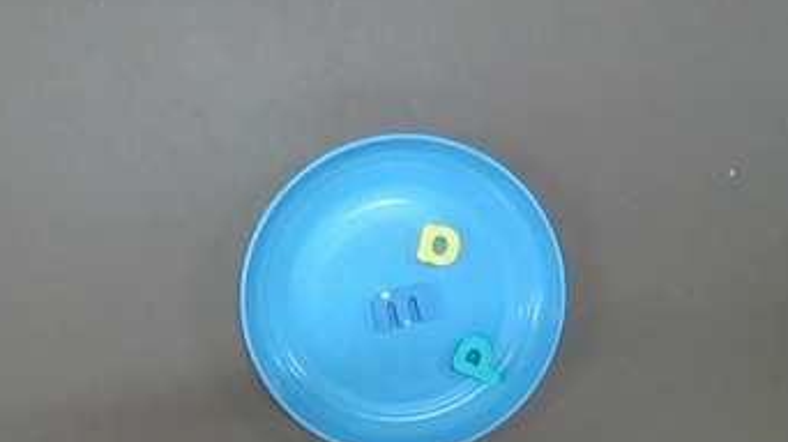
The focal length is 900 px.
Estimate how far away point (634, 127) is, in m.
0.560
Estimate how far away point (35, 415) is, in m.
0.569
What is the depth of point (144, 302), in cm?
56.4
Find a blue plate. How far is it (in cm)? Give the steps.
Location: (404, 279)
Endpoints: (240, 295), (563, 295)
Size in the image = 563 - 240 = 323 px
Real size ≈ 19.7 cm
Distance = focal length * real size / size in the image = 900 * 19.7 / 323 = 54.9 cm
